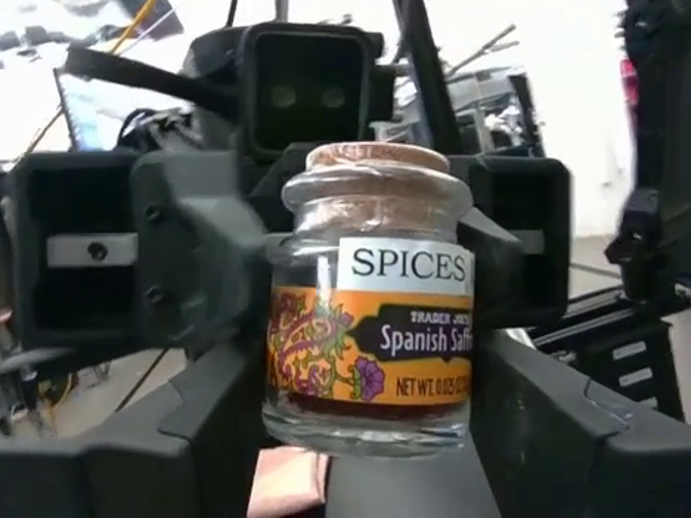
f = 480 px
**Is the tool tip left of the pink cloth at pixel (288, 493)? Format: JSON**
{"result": false}

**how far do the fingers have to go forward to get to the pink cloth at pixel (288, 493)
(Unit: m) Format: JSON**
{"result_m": 0.278}

